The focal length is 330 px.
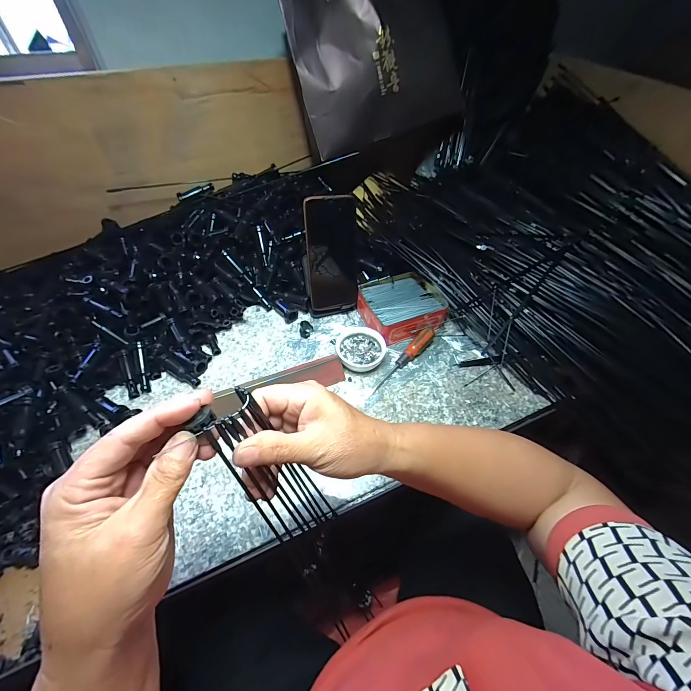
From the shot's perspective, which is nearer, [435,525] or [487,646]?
[487,646]

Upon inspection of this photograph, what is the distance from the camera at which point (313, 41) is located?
0.499m

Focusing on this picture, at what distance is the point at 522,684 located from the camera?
0.688 ft

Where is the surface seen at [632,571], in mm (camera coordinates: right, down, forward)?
(191, 151, 219)

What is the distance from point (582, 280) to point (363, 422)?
1.447 ft

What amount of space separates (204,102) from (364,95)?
0.269 m

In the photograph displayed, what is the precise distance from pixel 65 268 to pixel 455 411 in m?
0.654

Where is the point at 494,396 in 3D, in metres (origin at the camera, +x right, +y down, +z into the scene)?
(0.213, 0.073, 0.470)

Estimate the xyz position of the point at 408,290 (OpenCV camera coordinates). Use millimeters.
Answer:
(107, -93, 556)

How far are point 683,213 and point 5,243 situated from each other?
112.3cm

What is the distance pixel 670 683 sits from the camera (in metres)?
0.167

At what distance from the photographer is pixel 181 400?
0.195 metres

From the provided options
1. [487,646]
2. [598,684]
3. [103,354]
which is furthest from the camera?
[103,354]

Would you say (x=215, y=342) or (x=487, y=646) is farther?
(x=215, y=342)

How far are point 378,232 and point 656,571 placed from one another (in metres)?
0.533

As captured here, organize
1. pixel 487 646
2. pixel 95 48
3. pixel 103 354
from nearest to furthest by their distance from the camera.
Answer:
pixel 487 646 < pixel 103 354 < pixel 95 48

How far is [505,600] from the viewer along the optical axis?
1.561ft

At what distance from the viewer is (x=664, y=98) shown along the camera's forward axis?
0.627m

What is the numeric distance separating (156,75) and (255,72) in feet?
0.514

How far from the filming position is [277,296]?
1.839 ft

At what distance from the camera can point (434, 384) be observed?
0.481 metres

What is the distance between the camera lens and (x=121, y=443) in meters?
0.178

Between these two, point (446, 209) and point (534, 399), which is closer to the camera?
point (534, 399)
